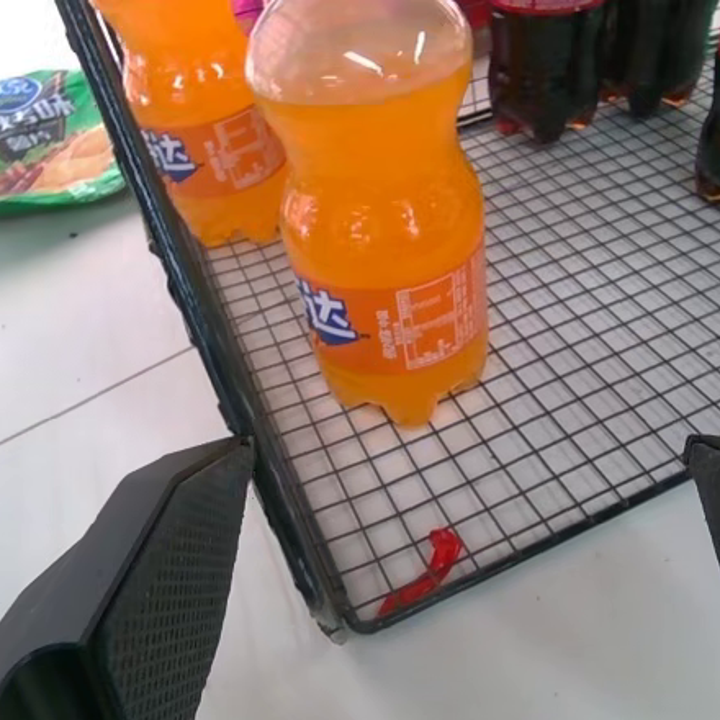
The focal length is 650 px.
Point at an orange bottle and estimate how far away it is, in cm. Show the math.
Pixel: (378, 229)
Edge pixels: (281, 219), (483, 204)
Size in the image = sqrt((483 - 281)^2 + (219 - 204)^2) = 203 px
Actual size: about 5.9 cm
Depth = focal length * actual size / size in the image = 650 * 5.9 / 203 = 18.9 cm
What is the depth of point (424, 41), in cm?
15.4
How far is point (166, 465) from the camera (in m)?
0.086
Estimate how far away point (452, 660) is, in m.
0.173
